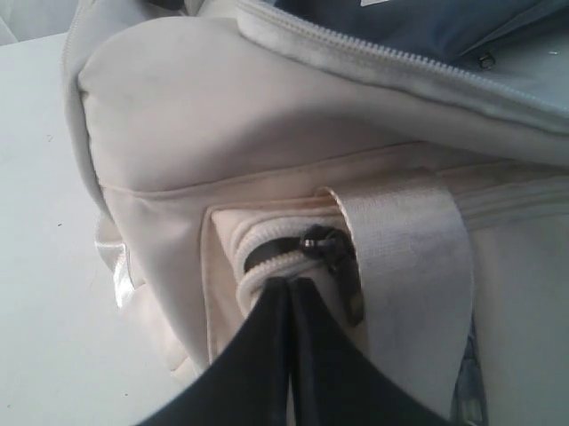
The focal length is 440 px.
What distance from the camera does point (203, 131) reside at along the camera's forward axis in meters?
0.114

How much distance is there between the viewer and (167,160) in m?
0.118

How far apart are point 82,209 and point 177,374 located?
169 mm

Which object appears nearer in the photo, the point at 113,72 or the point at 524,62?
the point at 113,72

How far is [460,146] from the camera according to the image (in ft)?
0.387

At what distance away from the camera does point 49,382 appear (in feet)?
0.778

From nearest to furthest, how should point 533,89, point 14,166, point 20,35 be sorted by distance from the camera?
point 533,89
point 14,166
point 20,35

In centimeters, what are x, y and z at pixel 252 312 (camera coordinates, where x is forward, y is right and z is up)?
(9.5, -0.7, -2.6)

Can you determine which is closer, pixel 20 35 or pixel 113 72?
pixel 113 72

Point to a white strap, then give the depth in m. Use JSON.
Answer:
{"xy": [409, 266], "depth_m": 0.109}

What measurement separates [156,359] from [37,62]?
0.480 meters

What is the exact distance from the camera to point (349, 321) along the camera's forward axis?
0.377 feet

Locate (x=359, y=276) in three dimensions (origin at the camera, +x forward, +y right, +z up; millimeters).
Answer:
(111, 19, -21)

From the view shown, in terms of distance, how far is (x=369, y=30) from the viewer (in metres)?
0.290

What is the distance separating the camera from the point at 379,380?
0.071m

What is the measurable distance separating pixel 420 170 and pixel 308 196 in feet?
0.110

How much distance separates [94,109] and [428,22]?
0.233 m

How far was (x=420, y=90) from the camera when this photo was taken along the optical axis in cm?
10.3
